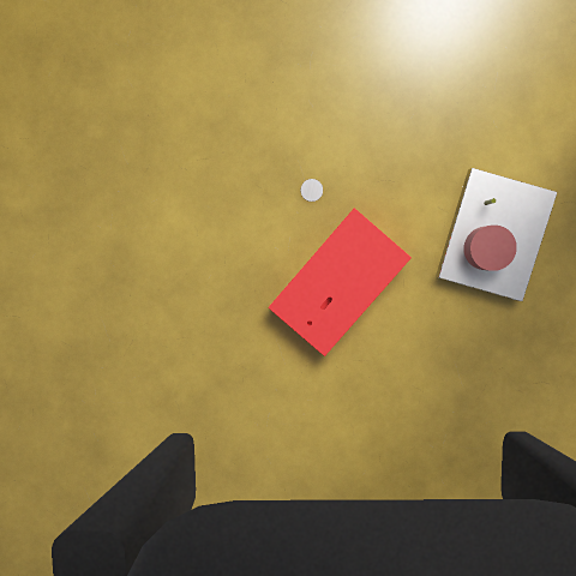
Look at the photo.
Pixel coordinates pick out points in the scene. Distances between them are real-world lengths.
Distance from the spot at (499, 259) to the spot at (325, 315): 6.2 inches
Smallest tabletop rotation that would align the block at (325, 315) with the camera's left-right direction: 49 degrees
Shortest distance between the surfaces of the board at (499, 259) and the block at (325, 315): 1.2 inches
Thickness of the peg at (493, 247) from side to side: 1.6 inches
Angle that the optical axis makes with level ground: 85 degrees
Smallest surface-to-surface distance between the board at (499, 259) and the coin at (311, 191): 4.8 inches
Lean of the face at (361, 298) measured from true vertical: 90 degrees
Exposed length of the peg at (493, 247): 0.8 inches
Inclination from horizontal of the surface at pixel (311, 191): 0 degrees
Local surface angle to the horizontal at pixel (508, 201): 0 degrees
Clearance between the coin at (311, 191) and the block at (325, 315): 1.2 inches
